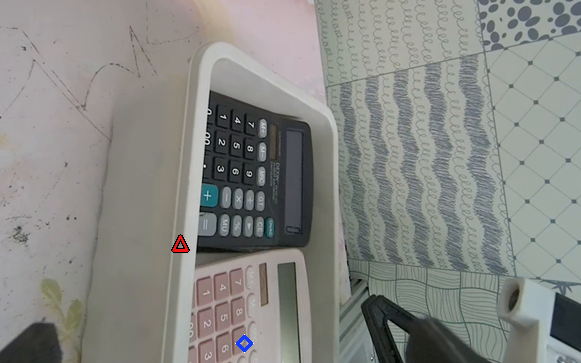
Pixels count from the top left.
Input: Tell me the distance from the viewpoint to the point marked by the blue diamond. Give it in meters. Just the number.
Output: 0.331
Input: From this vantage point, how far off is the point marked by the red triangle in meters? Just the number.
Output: 0.224
